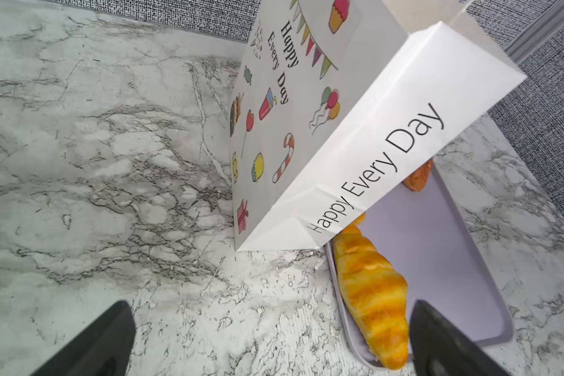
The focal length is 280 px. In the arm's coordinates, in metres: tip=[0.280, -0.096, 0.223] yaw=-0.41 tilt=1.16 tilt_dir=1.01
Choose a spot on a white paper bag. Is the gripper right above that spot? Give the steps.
White paper bag: at (371, 73)
Spot straight below the gripper: (186, 366)
Gap right in the picture: about 0.046 m
Gap up in the picture: about 0.104 m
Picture right, in the arm's axes = (cos(yaw), sin(yaw)) = (cos(-0.41), sin(-0.41)) = (0.917, -0.399)
Picture up, in the arm's axes = (-sin(yaw), cos(yaw)) = (0.399, 0.917)
Move = gap right * picture right + gap up * picture up = 0.046 * (0.917, -0.399) + 0.104 * (0.399, 0.917) = (0.084, 0.077) m
New position = tip + move = (0.280, -0.096) + (0.084, 0.077) = (0.364, -0.019) m
Distance to move = sqrt(0.084^2 + 0.077^2) = 0.114 m
Lined up (within 0.02 m)? 0.114 >= 0.02, so no
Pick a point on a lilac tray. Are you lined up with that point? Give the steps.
Lilac tray: at (415, 230)
Spot straight below the gripper: (186, 366)
Gap right in the picture: about 0.314 m
Gap up in the picture: about 0.163 m
Picture right, in the arm's axes = (cos(yaw), sin(yaw)) = (cos(-0.41), sin(-0.41)) = (0.917, -0.399)
Picture up, in the arm's axes = (-sin(yaw), cos(yaw)) = (0.399, 0.917)
Move = gap right * picture right + gap up * picture up = 0.314 * (0.917, -0.399) + 0.163 * (0.399, 0.917) = (0.353, 0.024) m
New position = tip + move = (0.280, -0.096) + (0.353, 0.024) = (0.633, -0.072) m
Distance to move = sqrt(0.353^2 + 0.024^2) = 0.354 m
Lined up (within 0.02 m)? 0.354 >= 0.02, so no
